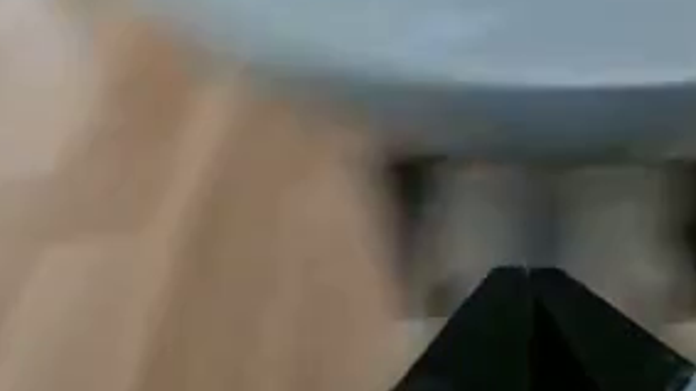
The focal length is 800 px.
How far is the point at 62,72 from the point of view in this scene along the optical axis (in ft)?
1.194

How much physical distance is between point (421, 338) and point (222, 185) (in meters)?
0.100

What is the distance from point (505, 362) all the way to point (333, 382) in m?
0.158

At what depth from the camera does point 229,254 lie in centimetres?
26.9

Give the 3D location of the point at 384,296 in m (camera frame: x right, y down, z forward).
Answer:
(0.012, 0.030, 0.244)

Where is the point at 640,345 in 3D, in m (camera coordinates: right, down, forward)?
(0.029, 0.015, 0.078)

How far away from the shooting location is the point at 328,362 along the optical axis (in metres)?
0.233

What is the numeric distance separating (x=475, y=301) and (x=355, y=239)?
17.1 centimetres

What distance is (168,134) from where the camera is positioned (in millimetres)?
319

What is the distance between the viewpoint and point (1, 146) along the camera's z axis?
0.334 m

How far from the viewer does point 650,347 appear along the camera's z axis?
0.077 m

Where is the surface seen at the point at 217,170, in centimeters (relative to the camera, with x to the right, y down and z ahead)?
(-4.6, -0.9, 29.9)

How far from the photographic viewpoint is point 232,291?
0.847 feet

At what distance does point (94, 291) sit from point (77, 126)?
9.1cm

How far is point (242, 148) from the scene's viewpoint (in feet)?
1.001

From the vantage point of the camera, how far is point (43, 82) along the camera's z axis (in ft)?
1.187
